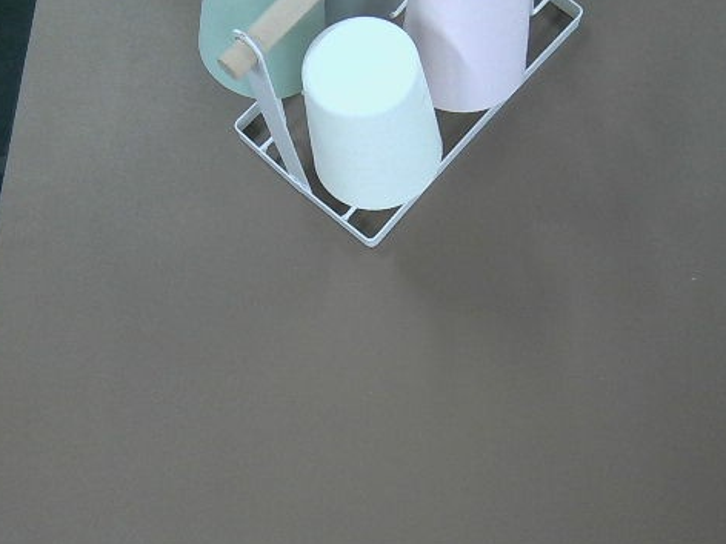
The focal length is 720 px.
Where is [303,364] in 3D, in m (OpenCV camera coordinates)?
(-0.039, 0.062, 0.472)

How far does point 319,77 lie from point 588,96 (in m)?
0.243

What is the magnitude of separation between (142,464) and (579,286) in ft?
1.016

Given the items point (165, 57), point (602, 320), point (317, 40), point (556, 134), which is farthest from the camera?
point (165, 57)

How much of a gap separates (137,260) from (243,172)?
3.78 inches

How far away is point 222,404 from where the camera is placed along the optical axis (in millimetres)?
469

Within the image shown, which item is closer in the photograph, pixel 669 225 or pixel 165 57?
pixel 669 225

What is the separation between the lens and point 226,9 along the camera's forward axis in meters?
0.380

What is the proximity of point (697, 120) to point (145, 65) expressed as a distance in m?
0.397

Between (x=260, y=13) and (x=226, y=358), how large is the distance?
0.721ft

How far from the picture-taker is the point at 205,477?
45.7cm

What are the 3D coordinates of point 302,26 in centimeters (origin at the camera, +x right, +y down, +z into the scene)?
(-3.3, -13.1, 39.2)

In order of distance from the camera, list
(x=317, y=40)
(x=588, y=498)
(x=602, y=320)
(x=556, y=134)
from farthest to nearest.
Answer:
(x=556, y=134)
(x=602, y=320)
(x=588, y=498)
(x=317, y=40)

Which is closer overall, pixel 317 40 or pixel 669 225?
pixel 317 40

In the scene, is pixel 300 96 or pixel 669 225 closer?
pixel 669 225

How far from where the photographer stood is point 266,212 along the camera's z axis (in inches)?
19.80

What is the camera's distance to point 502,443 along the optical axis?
1.473ft

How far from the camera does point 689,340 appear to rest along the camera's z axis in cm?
45.7

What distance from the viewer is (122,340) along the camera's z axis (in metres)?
0.486

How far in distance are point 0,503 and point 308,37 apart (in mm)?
353

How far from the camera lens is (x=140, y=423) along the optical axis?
470mm

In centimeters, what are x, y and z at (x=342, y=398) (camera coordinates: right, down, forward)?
(-1.4, 8.3, 46.4)

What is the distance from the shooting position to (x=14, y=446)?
1.546 feet
